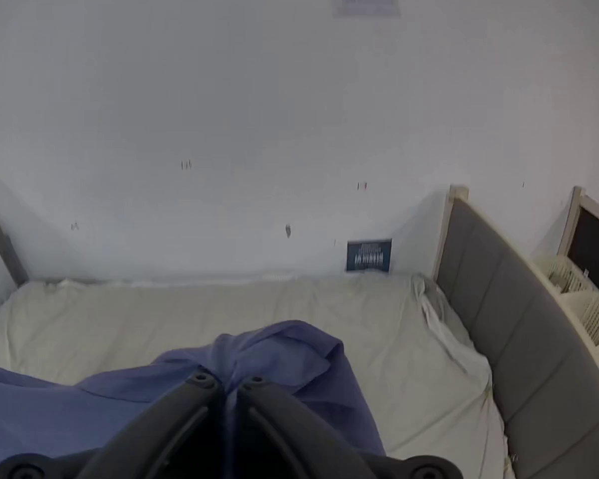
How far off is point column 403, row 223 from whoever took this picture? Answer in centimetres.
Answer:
105.6cm
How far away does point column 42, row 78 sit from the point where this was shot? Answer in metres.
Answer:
0.685m
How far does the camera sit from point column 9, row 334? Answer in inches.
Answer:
26.8in
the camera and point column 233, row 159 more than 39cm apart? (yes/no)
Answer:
yes
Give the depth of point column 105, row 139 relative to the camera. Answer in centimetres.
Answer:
84.8cm
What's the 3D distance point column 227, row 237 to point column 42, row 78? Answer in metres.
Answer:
1.041m
